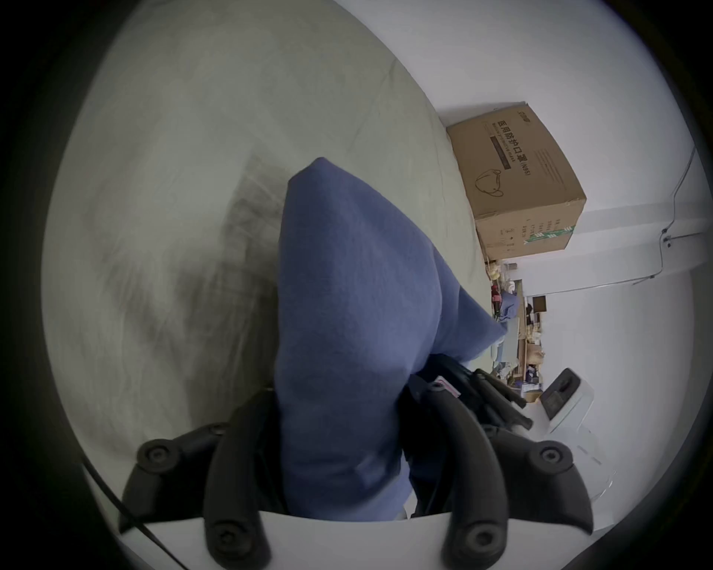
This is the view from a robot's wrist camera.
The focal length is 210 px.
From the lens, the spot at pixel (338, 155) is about 134 millimetres away.
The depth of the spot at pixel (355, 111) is 162 millimetres.
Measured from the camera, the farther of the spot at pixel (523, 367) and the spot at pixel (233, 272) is the spot at pixel (523, 367).
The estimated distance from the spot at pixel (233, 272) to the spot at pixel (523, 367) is 2729 millimetres.
